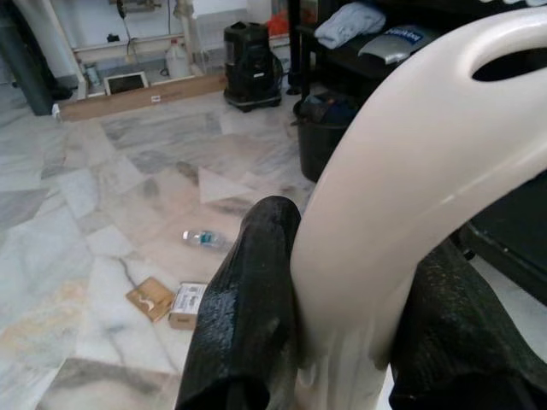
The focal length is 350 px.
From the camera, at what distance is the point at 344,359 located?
0.067 m

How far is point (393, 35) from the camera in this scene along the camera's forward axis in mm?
1131

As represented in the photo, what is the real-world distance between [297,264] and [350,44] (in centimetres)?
130.4

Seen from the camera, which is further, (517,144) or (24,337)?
(24,337)

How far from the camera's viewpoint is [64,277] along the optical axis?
1027 millimetres

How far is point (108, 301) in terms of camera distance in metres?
0.954

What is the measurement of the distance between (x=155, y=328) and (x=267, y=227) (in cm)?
92.6

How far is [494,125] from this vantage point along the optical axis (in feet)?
0.201

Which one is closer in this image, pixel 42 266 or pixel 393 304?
pixel 393 304

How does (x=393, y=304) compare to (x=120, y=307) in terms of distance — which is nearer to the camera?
(x=393, y=304)

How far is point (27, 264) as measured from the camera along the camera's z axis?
42.26 inches

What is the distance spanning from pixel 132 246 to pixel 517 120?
45.99 inches

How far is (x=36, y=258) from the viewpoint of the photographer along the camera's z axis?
42.92 inches

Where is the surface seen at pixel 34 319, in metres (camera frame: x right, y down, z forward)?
(-0.638, 0.316, 0.923)

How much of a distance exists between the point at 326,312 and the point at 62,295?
112.5cm

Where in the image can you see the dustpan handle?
(409, 180)

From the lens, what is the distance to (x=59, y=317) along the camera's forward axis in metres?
0.926

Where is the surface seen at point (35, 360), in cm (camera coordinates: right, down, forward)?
(-57.9, 38.8, 84.3)
